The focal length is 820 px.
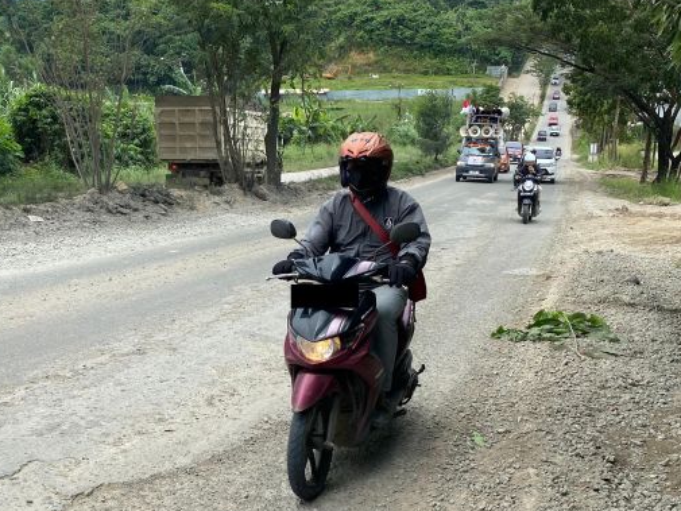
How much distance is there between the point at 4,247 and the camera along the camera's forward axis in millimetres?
11911

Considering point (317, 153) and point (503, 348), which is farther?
point (317, 153)

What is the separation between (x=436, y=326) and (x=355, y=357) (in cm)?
386

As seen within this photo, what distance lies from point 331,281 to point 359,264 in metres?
0.28

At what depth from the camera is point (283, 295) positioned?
8.90 metres

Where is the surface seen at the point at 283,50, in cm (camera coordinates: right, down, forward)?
(-158, -556, 2282)

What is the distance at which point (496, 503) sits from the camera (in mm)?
3869

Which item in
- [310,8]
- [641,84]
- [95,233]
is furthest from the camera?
[641,84]

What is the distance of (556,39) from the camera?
102 feet

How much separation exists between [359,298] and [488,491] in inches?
44.3

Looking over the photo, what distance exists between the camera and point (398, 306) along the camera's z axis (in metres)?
4.23

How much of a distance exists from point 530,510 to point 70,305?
5675 millimetres

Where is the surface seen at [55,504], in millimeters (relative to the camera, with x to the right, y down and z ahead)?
(-1323, 1161, 3663)

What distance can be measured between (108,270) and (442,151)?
129 ft

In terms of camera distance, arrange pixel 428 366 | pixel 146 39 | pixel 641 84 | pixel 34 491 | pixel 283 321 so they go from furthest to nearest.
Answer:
pixel 641 84 → pixel 146 39 → pixel 283 321 → pixel 428 366 → pixel 34 491

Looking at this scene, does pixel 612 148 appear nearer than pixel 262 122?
No

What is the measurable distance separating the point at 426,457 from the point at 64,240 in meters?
10.1

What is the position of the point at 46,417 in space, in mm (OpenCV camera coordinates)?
(-1781, 978, 4797)

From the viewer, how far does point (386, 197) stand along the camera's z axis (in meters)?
4.63

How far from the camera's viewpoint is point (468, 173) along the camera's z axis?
1368 inches

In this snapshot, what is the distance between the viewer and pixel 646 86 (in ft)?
95.9

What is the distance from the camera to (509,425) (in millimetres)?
4931

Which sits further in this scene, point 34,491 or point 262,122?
point 262,122
